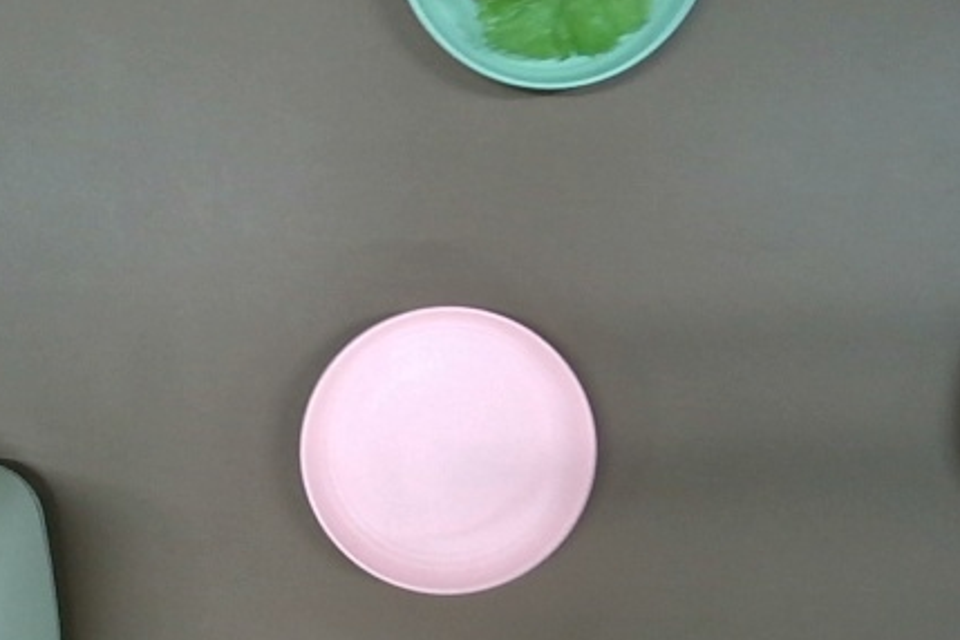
**Picture-wise, does getting the blue plate located at (446, 10) to the pink plate located at (450, 435) require moving it down or up?**
down

**Considering the gripper fingers open to 14 inches, is the pink plate located at (450, 435) narrow enough to fit between them?**
yes

